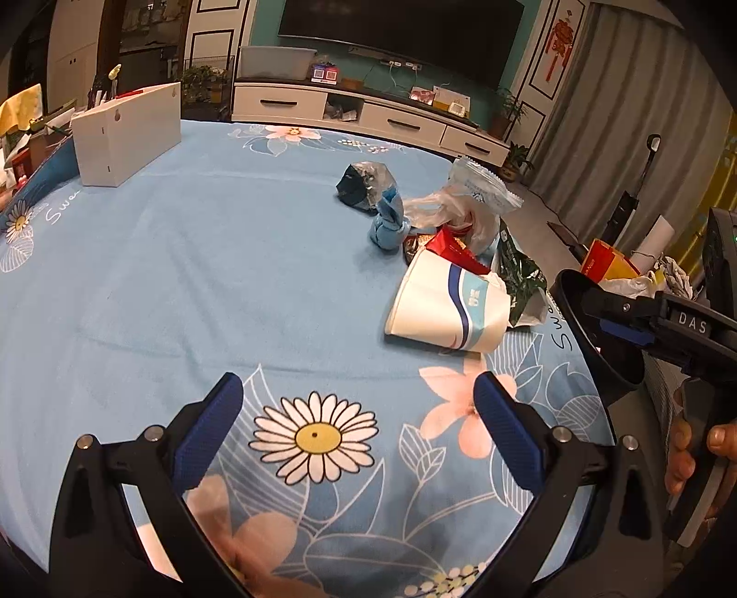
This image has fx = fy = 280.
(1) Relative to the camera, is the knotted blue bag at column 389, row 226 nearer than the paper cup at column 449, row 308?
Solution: No.
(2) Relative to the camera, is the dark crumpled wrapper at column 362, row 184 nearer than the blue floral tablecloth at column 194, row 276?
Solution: No.
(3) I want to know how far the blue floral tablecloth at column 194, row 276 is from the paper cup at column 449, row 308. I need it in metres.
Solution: 0.199 m or so.
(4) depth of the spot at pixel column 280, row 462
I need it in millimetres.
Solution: 132 mm, roughly.
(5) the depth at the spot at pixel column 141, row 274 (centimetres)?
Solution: 18.9 cm.
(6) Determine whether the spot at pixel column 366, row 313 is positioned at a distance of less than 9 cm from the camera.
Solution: No.
